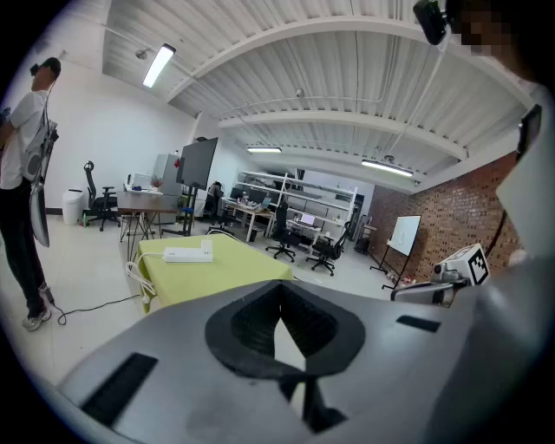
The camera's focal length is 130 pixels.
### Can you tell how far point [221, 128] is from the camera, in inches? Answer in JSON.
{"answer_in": 127.9}

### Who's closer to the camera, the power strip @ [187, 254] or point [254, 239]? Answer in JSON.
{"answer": "power strip @ [187, 254]"}

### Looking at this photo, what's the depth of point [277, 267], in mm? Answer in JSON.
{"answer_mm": 716}

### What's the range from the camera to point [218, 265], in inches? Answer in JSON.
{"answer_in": 21.6}

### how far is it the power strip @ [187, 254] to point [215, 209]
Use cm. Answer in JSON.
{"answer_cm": 238.5}

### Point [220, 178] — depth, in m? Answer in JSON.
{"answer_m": 3.891}

